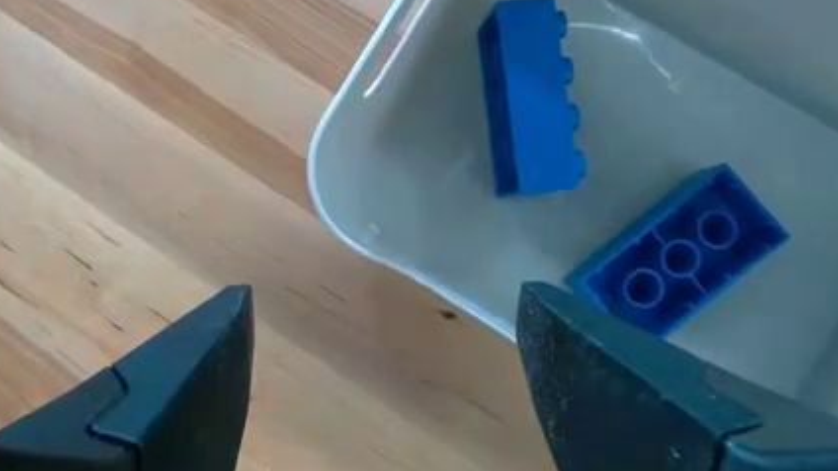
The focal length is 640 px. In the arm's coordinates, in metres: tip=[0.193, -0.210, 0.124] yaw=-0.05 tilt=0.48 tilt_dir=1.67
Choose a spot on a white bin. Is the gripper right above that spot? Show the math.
White bin: pixel (761, 36)
Where the gripper would land: (388, 291)
Gap right in the image ≈ 0.130 m
Gap up in the image ≈ 0.087 m
Image right, in the arm's axes = (cos(yaw), sin(yaw)) = (cos(-0.05), sin(-0.05)) = (0.999, -0.050)
Image up, in the arm's axes = (-sin(yaw), cos(yaw)) = (0.050, 0.999)
Move = gap right × image right + gap up × image up = 0.130 × (0.999, -0.050) + 0.087 × (0.050, 0.999) = (0.134, 0.080) m
Target = tip + move = (0.193, -0.210) + (0.134, 0.080) = (0.327, -0.130) m
Distance to move = √(0.134² + 0.080²) = 0.156 m
Lined up (within 0.02 m)? 0.156 ≥ 0.02, so no
